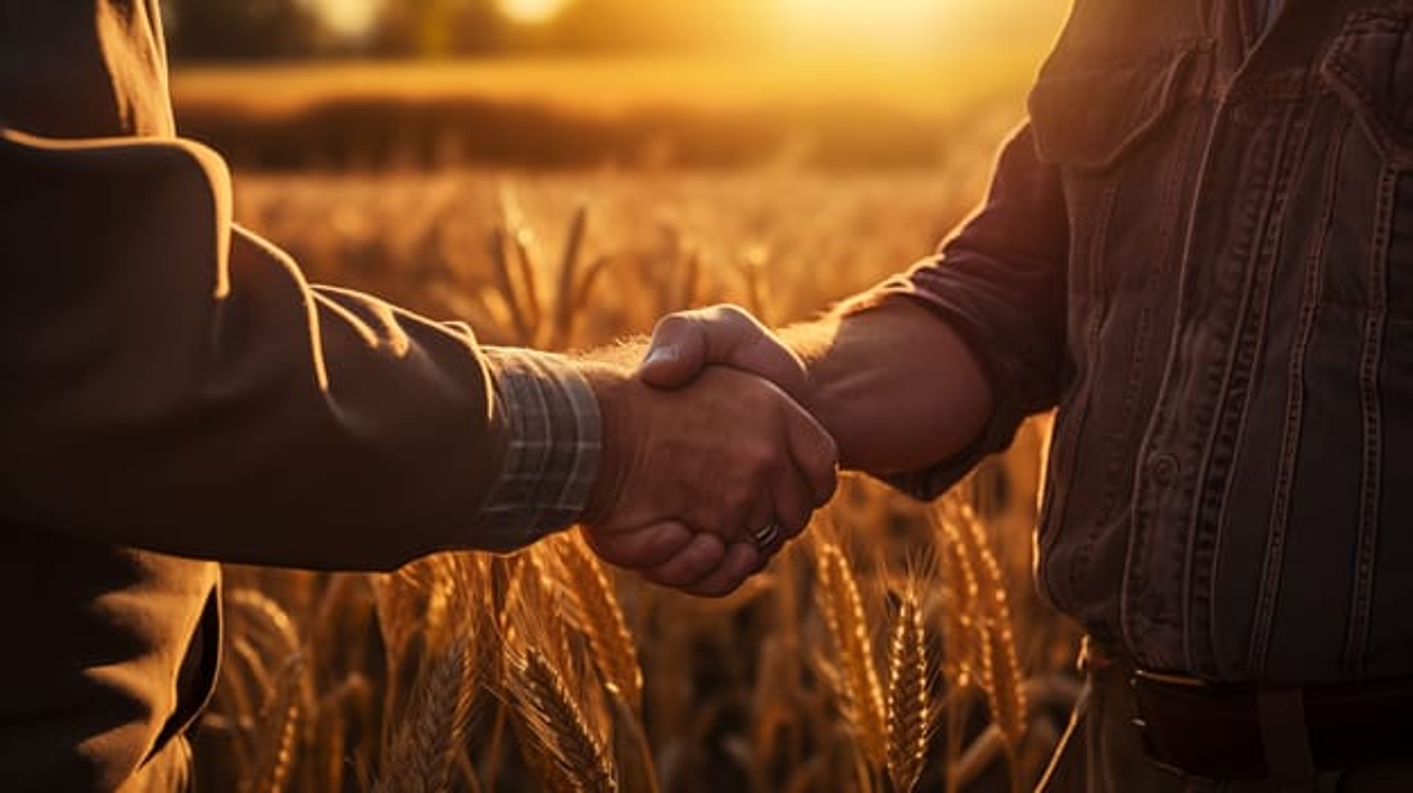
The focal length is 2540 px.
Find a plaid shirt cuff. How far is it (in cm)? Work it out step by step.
Location: (540, 447)
Edge pixels: (526, 544), (551, 354)
Span in pixels = √((551 − 526)² + (544 − 354)²) = 192 px
Physical span ≈ 8.8 cm
Distance from the camera = focal length × physical span / span in pixels = 2540 × 8.8 / 192 = 116.4 cm
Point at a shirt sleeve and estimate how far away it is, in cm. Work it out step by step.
Location: (997, 302)
Edge pixels: (952, 483), (1029, 130)
Span in pixels = √((1029 − 952)² + (483 − 130)²) = 361 px
Physical span ≈ 18.8 cm
Distance from the camera = focal length × physical span / span in pixels = 2540 × 18.8 / 361 = 132.3 cm
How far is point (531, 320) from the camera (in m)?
1.631
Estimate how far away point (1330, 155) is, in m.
1.122
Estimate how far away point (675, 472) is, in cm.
126.2
